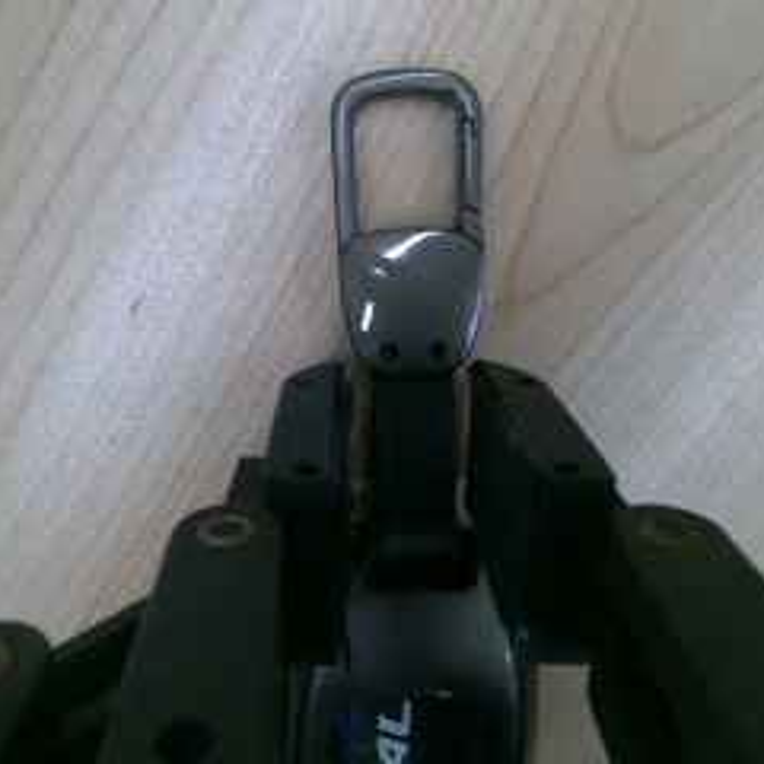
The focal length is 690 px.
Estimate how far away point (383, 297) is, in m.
0.101
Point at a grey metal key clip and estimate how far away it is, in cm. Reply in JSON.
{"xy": [415, 291], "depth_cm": 10.0}
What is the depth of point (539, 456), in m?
0.073
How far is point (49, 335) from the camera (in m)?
0.110
